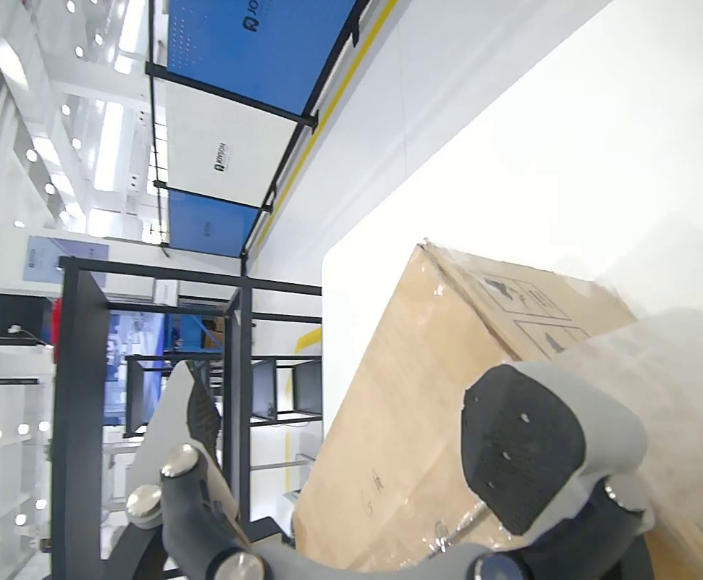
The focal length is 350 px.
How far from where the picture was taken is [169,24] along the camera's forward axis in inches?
81.67

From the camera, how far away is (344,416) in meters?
0.24

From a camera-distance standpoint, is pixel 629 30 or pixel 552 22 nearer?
pixel 629 30

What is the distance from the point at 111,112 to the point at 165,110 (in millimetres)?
2224

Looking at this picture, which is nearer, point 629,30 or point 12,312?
point 629,30

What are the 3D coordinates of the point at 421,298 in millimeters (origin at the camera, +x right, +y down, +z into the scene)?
(34, 7, 173)

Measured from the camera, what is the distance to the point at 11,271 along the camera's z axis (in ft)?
12.41

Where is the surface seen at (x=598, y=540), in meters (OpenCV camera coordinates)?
(0.048, 0.049, 0.058)

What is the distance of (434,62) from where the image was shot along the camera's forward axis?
1.41 m

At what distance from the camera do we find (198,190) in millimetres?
3373

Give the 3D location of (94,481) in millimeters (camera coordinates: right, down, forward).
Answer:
(-603, 451, 807)

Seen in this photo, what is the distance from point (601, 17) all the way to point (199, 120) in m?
2.91

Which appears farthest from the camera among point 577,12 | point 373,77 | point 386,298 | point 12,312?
point 12,312

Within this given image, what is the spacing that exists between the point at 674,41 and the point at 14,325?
17.069ft

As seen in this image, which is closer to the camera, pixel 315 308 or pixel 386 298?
pixel 386 298

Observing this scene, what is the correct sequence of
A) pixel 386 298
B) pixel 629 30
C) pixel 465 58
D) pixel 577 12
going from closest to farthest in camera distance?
1. pixel 629 30
2. pixel 386 298
3. pixel 577 12
4. pixel 465 58

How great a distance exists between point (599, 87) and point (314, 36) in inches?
87.31

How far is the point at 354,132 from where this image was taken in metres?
2.03

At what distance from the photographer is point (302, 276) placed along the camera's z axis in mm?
2586

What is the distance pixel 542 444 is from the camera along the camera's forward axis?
7.4 cm

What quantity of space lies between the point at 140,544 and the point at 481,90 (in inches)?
53.83

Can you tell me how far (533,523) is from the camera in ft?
0.24

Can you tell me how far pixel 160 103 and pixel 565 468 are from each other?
122.56 inches
